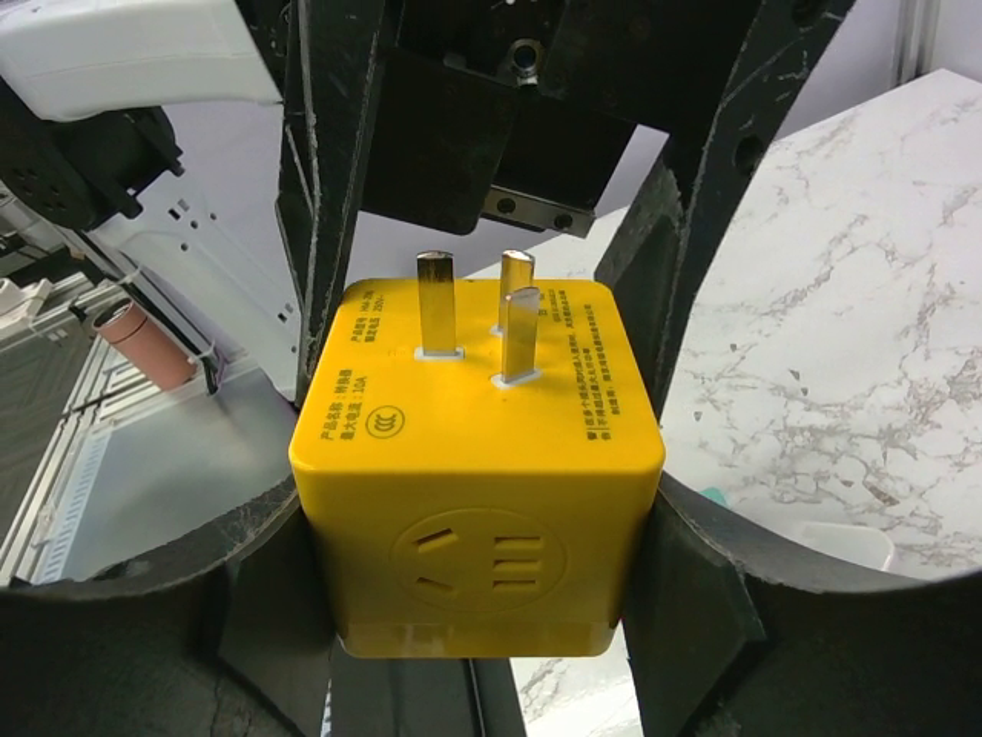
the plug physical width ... 5.7 cm.
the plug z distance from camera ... 9.2 cm.
